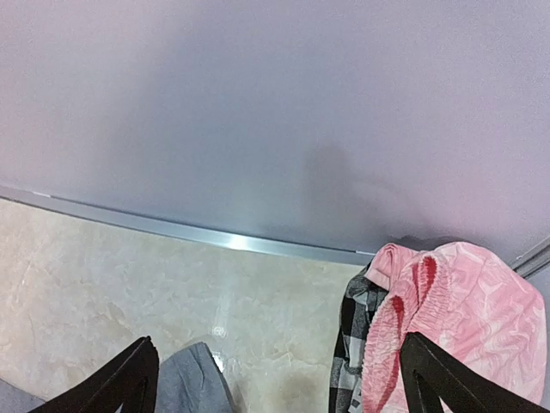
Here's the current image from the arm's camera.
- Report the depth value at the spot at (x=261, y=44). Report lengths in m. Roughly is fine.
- Approx. 0.17 meters
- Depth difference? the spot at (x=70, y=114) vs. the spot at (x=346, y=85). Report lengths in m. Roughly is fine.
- Approx. 0.05 meters
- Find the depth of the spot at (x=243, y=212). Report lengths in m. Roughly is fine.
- Approx. 0.33 meters
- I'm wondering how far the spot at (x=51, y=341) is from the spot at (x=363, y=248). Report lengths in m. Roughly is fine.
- Approx. 0.41 meters
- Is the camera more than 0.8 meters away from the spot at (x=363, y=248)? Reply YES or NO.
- NO
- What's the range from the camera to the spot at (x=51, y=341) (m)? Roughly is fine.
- Approx. 0.25 meters
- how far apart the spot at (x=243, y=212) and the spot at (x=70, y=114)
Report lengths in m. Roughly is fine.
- Approx. 0.22 meters
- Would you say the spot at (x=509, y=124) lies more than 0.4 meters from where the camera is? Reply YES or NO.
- NO
